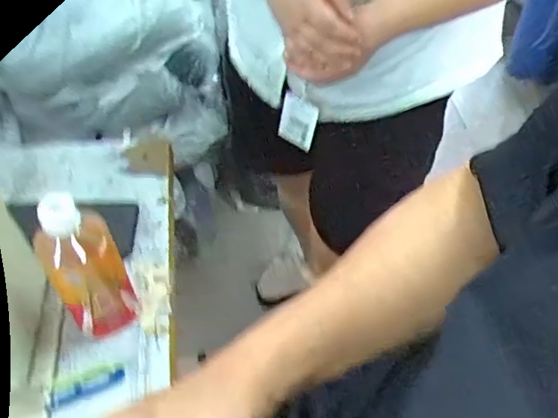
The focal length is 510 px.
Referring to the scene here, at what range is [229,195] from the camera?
1.53m

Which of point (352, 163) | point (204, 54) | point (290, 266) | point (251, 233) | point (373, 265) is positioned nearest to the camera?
point (373, 265)

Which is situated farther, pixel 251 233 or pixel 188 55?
pixel 251 233

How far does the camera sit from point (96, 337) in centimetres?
53.7

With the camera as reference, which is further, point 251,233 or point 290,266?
point 251,233

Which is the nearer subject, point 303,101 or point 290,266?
point 303,101

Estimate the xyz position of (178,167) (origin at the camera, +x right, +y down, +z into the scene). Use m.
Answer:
(-0.271, -0.111, 1.368)

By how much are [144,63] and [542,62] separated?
126.6 centimetres

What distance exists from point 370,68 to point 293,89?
0.11 meters

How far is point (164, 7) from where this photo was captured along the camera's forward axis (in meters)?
1.15

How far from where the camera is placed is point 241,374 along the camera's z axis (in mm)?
281

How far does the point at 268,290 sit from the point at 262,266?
0.888ft

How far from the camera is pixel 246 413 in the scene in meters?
0.28

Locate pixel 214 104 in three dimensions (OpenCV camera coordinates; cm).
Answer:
(-16.8, -27.3, 133.6)

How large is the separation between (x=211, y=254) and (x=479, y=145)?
1149 millimetres

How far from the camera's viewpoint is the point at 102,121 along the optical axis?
1.22 meters

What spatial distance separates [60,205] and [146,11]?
0.87m

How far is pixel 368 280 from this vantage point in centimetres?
31.5

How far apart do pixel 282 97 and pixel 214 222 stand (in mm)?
850

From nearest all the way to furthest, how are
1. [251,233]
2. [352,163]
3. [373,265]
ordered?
1. [373,265]
2. [352,163]
3. [251,233]

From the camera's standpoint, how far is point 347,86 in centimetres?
68.1

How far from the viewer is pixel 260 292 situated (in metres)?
1.38

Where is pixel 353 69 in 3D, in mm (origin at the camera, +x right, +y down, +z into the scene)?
(87, -163, 593)
